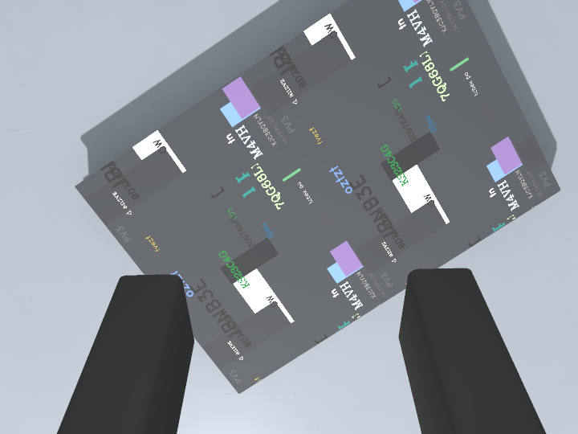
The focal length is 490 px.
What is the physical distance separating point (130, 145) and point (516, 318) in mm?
213

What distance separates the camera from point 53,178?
0.22 m

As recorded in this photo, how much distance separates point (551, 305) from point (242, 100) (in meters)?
0.19

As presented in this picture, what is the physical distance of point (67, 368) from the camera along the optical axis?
24.5 centimetres

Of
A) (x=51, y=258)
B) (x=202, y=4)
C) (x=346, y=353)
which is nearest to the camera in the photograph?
(x=202, y=4)

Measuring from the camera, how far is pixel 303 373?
25.7 centimetres

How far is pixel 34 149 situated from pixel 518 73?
0.22 m

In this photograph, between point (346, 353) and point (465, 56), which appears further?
point (346, 353)

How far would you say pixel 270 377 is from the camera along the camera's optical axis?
0.26 m

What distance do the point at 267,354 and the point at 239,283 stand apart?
0.04 metres

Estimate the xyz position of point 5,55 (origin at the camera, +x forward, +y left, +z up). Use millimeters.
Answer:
(209, 120, 68)

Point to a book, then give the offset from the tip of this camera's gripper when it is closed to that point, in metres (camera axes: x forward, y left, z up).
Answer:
(326, 178), offset (0.115, -0.015, 0.037)

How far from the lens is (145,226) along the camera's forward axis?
0.22 meters

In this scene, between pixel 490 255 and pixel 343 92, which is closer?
pixel 343 92

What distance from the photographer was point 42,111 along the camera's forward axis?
21.5 cm

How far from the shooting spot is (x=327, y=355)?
25.6 cm

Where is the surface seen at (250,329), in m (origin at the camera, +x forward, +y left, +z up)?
(0.236, 0.019, -0.053)

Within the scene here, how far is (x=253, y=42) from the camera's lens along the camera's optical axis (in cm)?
21.7
